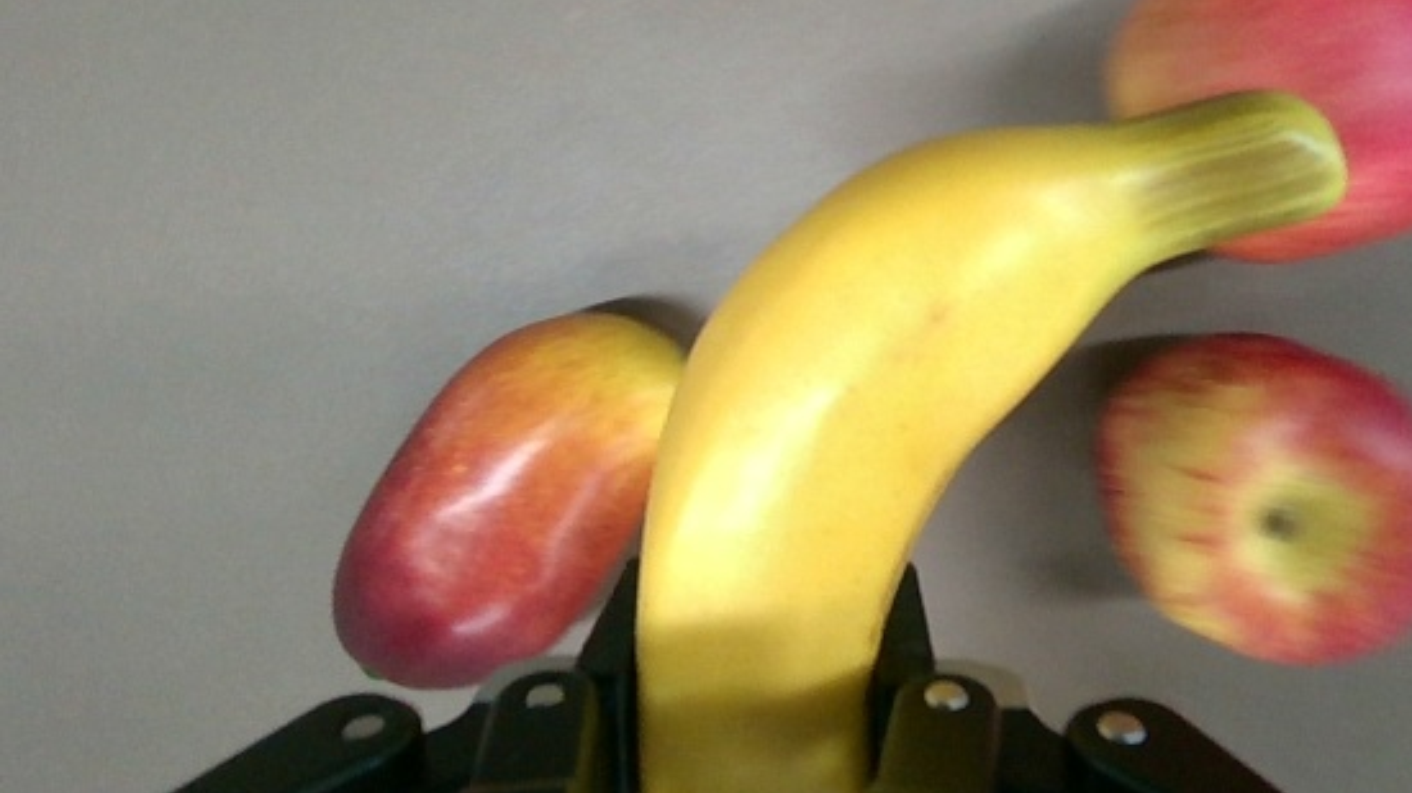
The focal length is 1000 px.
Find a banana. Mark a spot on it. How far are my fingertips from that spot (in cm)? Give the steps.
Where the fingertips would meet: at (767, 651), depth ≈ 16.4 cm
Banana: at (910, 309), depth ≈ 12.0 cm
Forward = object depth - fingertip depth = 12.0 - 16.4 = -4.4 cm
Right of the fingertips ≈ 2.0 cm
Down from the fingertips ≈ -5.8 cm
Straight-line distance = √(forward² + right² + down²) = √((-4.4)² + 2.0² + (-5.8)²) = 7.5 cm
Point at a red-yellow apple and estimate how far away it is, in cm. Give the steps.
Position in the image: (499, 519)
Edge pixels: (392, 679), (631, 320)
Apparent size = √((631 - 392)² + (679 - 320)²) = 431 px
True size ≈ 11.2 cm
Distance = focal length × true size / apparent size = 1000 × 11.2 / 431 = 26.0 cm
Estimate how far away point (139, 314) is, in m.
0.310
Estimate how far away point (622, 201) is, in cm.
28.1
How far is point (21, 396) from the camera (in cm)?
32.0
